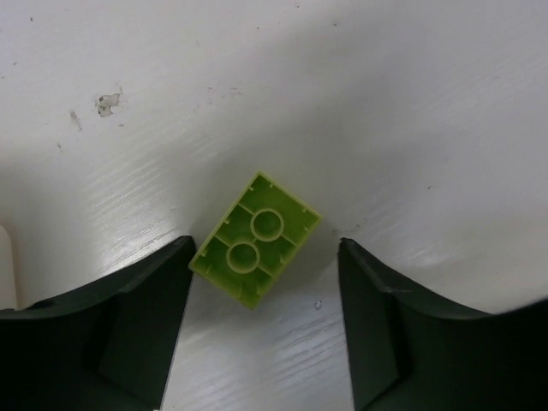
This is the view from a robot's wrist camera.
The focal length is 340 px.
### I need to know which is nearer the camera, point column 441, row 330 or point column 539, row 261. Answer in a sentence.
Point column 441, row 330 sits closer.

### Point to the lime green lego.
column 255, row 241

### quick q: point column 258, row 354 under 3 inches from the cam? (Y/N)
N

